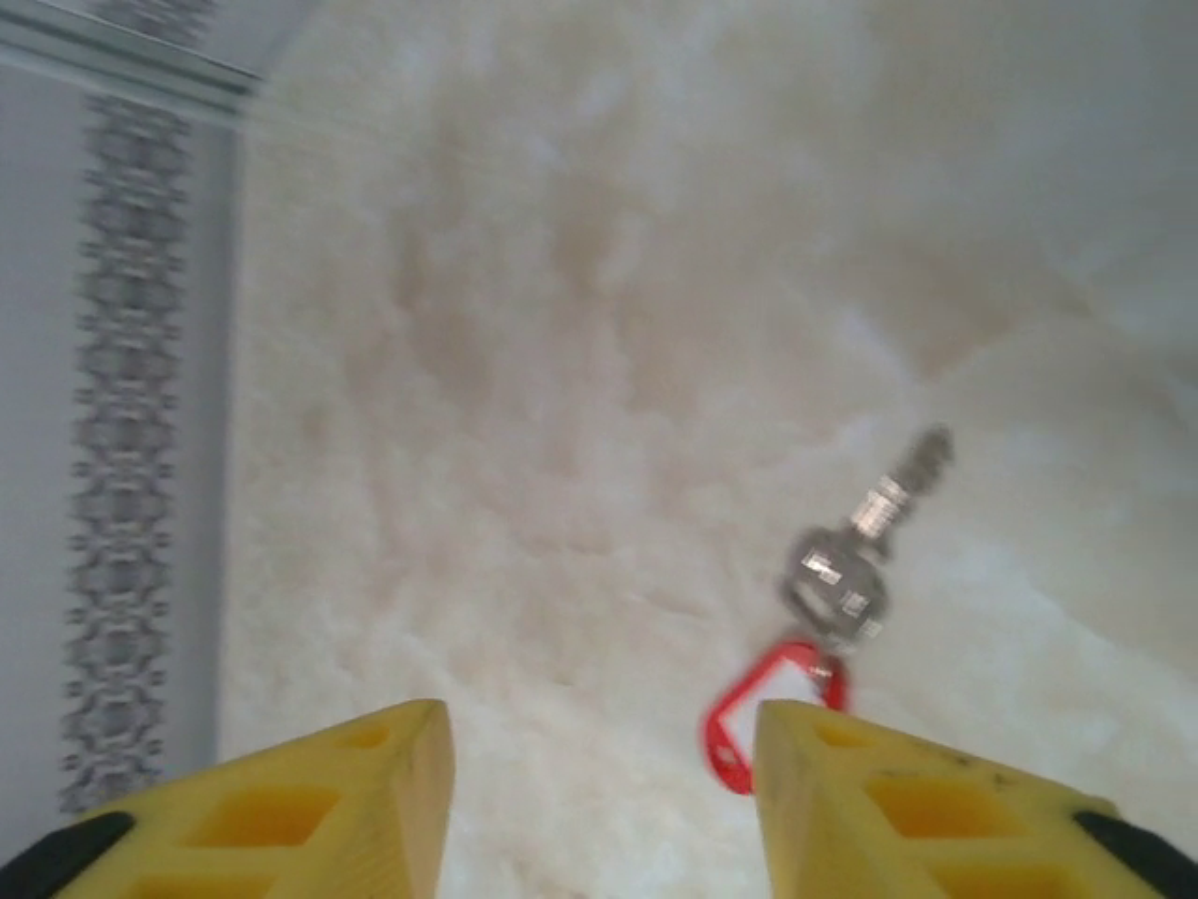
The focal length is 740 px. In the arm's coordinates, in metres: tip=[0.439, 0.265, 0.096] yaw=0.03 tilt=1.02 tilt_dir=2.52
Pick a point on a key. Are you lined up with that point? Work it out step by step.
Key: pixel (828, 607)
Spot straight below the gripper: (939, 658)
Gap right in the picture ≈ -0.025 m
Gap up in the picture ≈ 0.008 m
Picture right, in the arm's axes = (cos(yaw), sin(yaw)) = (cos(0.03), sin(0.03)) = (1.000, 0.030)
Picture up, in the arm's axes = (-sin(yaw), cos(yaw)) = (-0.030, 1.000)
Move = gap right · picture right + gap up · picture up = -0.025 · (1.000, 0.030) + 0.008 · (-0.030, 1.000) = (-0.025, 0.007) m
Goal = tip + move = (0.439, 0.265) + (-0.025, 0.007) = (0.414, 0.272) m
Distance to move = √((-0.025)² + 0.007²) = 0.026 m
Lined up (within 0.02 m)? 0.026 ≥ 0.02, so no
